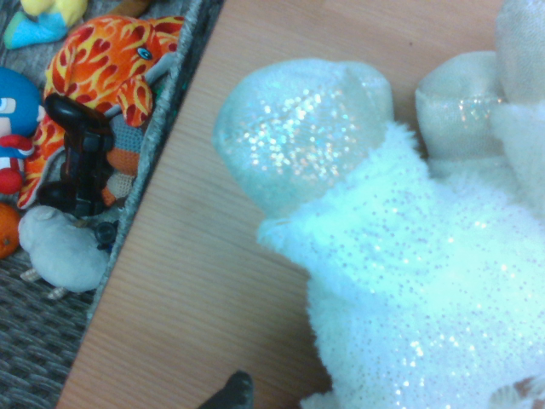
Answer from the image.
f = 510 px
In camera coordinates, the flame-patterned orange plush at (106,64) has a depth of 22.8 inches.
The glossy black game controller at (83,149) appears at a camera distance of 22.7 inches.
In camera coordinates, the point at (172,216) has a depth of 7.9 inches.
